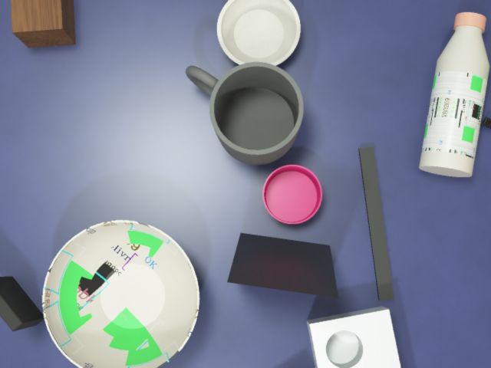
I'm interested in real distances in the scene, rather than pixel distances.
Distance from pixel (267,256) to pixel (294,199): 9.2 cm
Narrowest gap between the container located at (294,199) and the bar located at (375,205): 4.6 cm
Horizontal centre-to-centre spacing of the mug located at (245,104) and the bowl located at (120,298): 21.5 cm
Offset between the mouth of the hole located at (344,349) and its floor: 3.7 cm
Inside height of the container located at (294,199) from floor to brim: 2.4 cm
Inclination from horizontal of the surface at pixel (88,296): 45°
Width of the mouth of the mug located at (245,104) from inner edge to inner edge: 7.8 cm
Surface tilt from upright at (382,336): 90°
